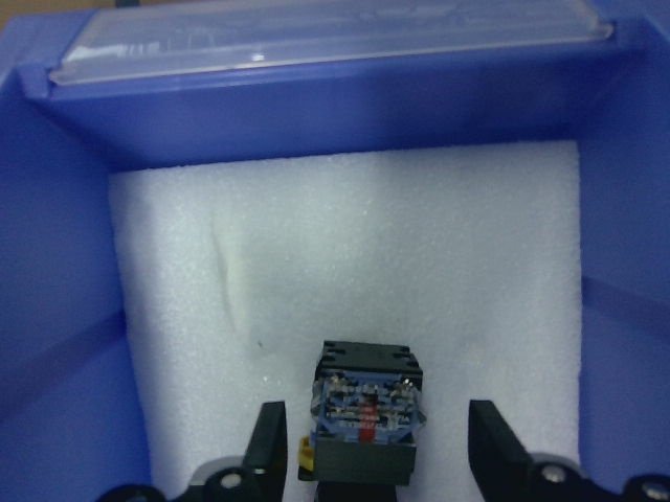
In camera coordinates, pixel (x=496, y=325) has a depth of 18.1cm.
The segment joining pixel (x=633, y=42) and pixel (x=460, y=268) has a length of 8.7cm.
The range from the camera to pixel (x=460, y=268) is 17.9cm.
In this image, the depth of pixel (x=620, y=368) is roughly 15.9cm.
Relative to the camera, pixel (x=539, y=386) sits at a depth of 18.4cm.
